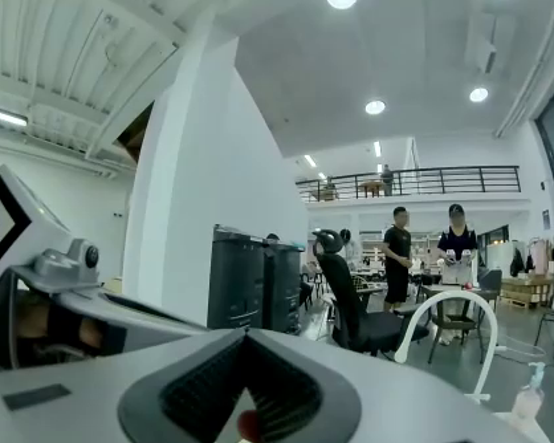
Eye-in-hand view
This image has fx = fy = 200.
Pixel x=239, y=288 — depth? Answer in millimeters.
around 1234 mm
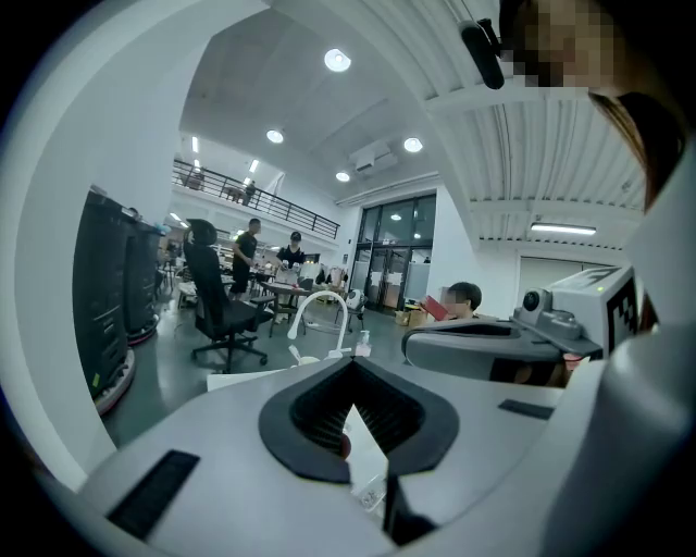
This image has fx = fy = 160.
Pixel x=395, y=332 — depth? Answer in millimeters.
around 3507 mm
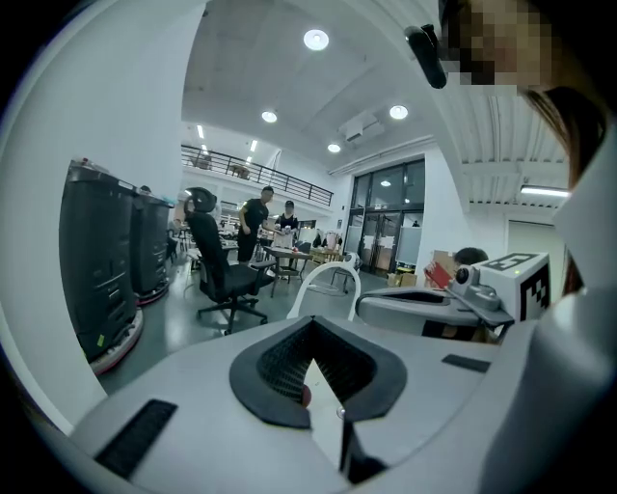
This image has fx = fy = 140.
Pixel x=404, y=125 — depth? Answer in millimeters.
around 3725 mm
